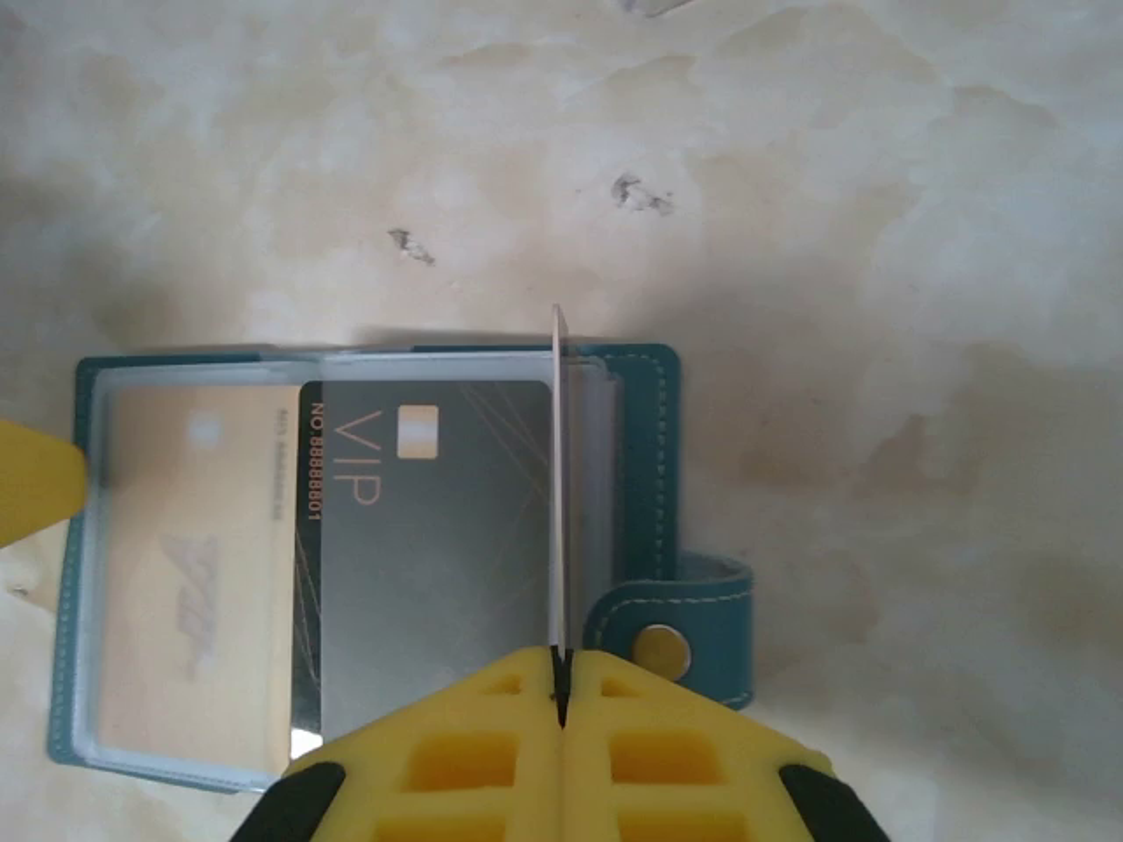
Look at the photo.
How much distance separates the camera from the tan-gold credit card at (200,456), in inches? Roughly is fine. About 6 in.
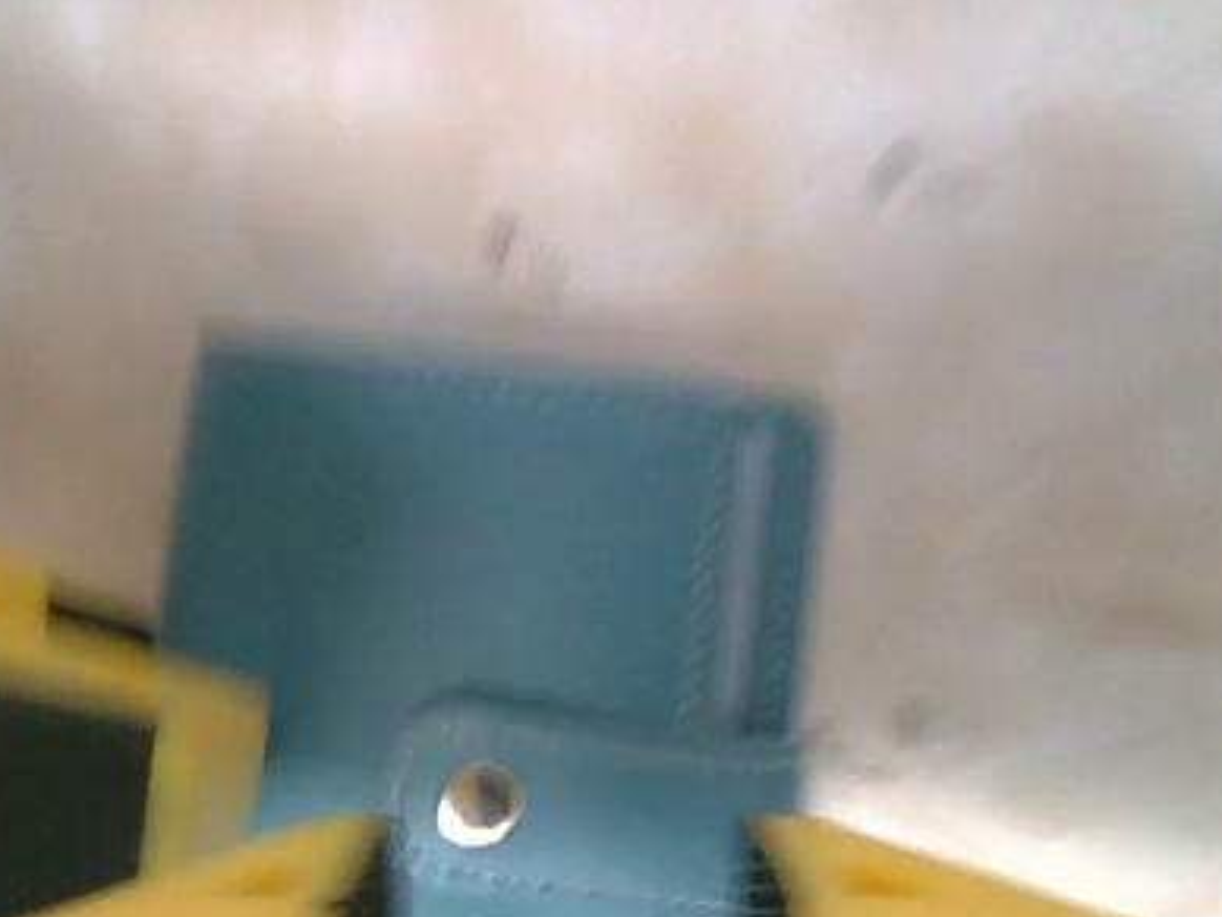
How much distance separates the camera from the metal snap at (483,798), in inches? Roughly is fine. About 6 in.
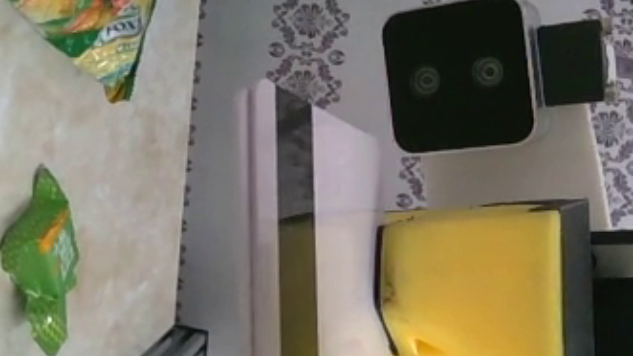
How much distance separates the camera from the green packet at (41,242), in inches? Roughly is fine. About 16 in.
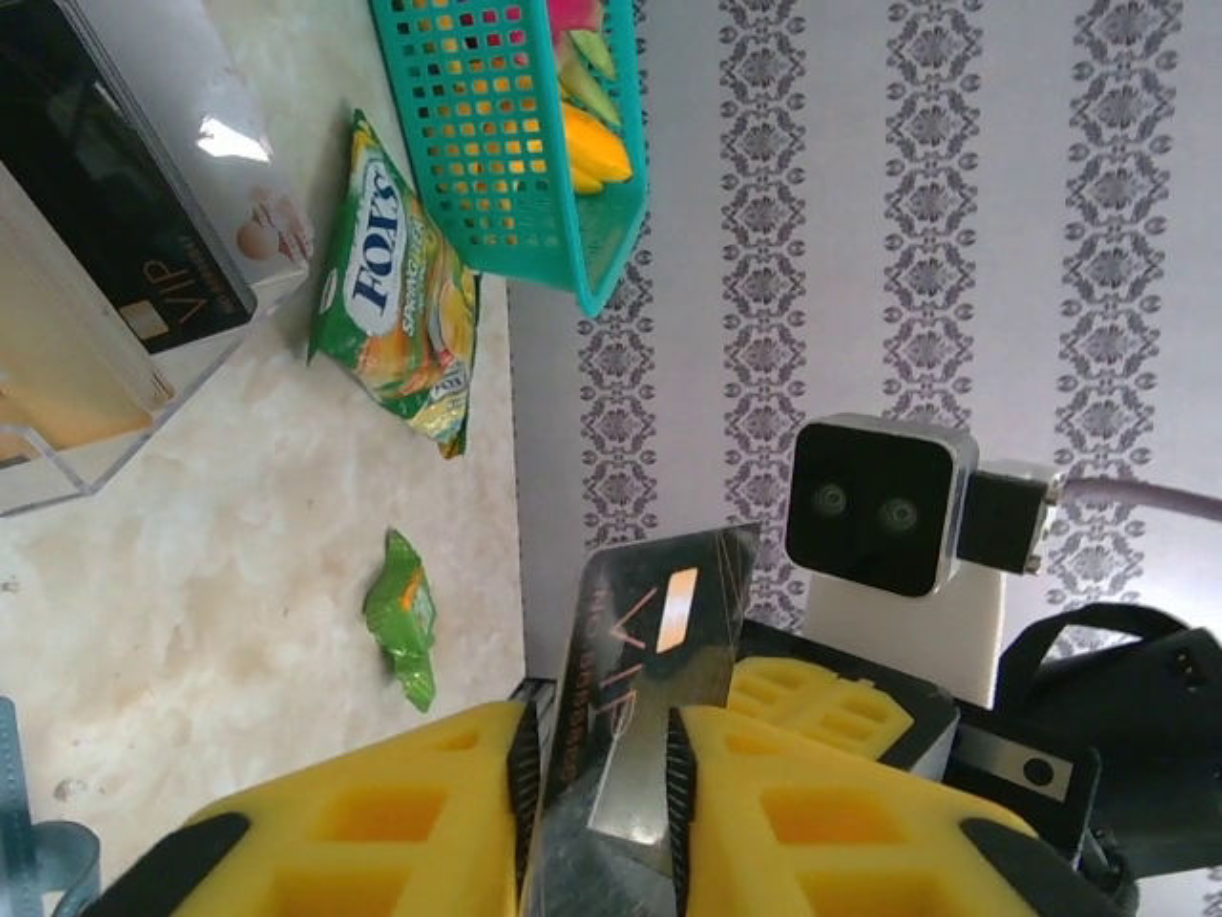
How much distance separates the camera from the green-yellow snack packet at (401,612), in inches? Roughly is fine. About 16 in.
